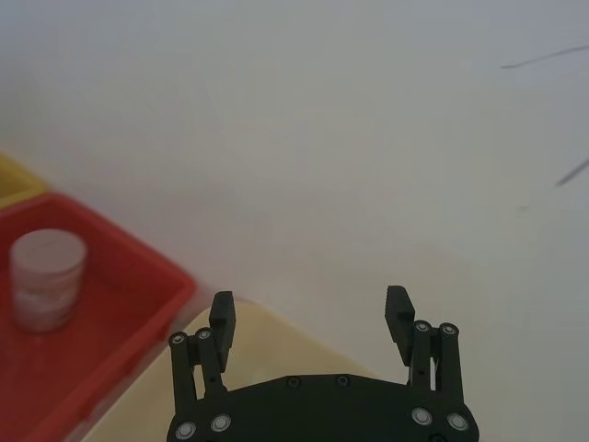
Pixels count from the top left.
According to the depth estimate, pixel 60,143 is 13.4 inches from the camera.
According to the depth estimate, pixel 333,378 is 4.5 inches from the camera.
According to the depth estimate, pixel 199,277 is 14.0 inches from the camera.
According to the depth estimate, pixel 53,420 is 8.4 inches from the camera.
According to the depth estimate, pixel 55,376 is 11.4 inches from the camera.
